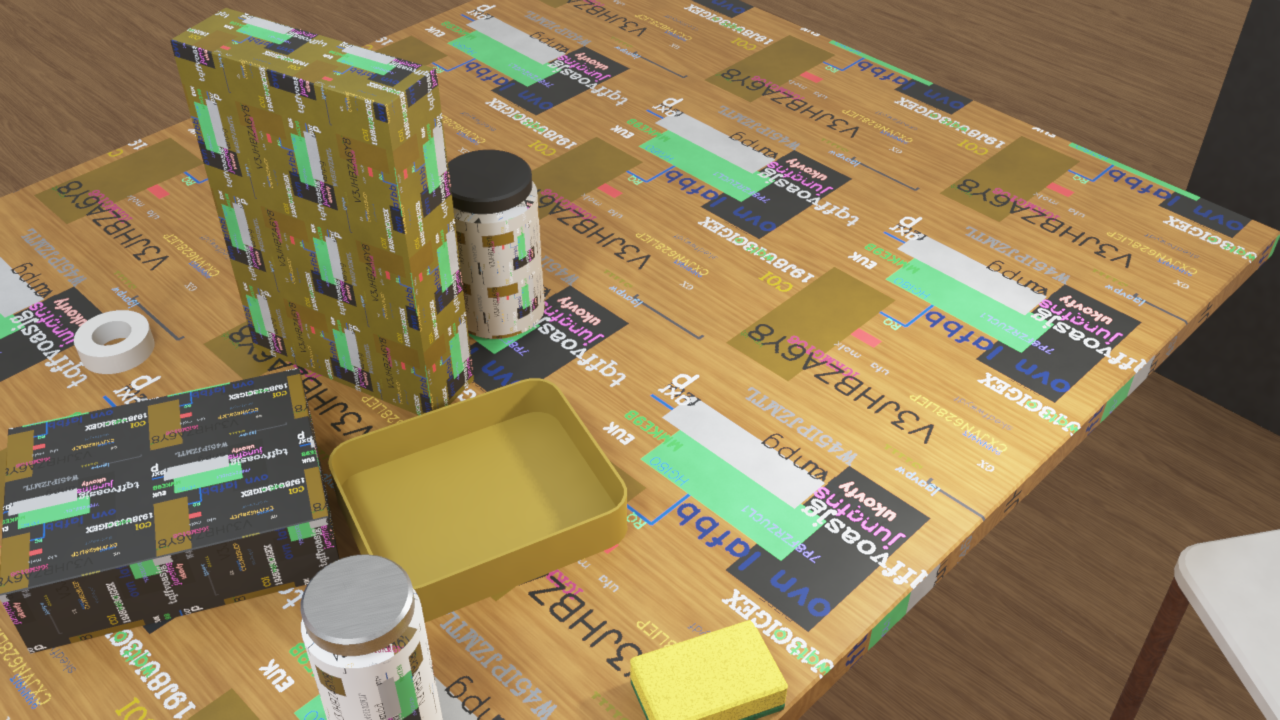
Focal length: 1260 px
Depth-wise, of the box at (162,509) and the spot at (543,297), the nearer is the box at (162,509).
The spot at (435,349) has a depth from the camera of 96.1 cm.
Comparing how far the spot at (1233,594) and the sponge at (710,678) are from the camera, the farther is the spot at (1233,594).
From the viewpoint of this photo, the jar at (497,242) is 99.7 cm away.
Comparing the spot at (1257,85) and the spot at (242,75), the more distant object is the spot at (1257,85).
